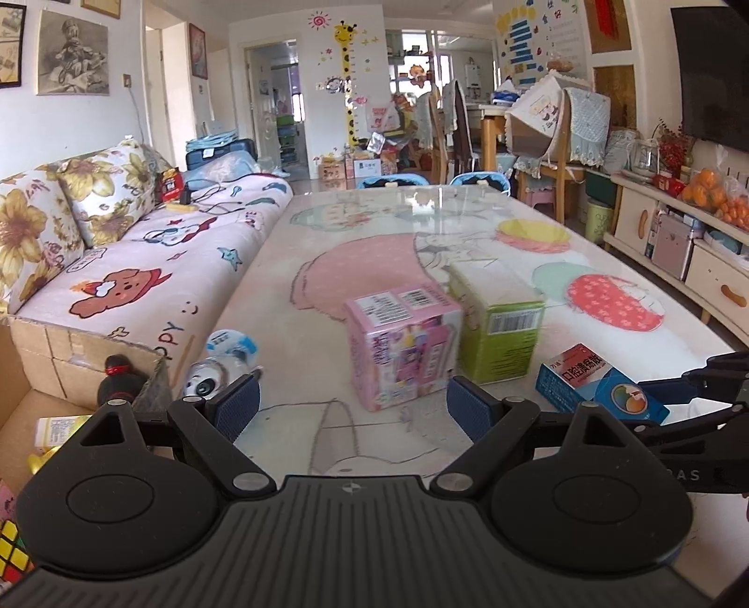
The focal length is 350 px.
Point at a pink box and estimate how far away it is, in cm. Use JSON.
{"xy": [402, 346], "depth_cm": 20.0}
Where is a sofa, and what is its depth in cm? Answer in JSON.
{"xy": [140, 261], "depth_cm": 81.3}
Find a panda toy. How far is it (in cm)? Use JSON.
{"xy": [216, 374], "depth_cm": 19.7}
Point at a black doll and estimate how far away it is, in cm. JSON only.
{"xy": [117, 379], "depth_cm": 19.6}
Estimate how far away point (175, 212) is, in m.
1.222
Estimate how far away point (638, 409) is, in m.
0.144
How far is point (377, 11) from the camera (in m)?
2.930
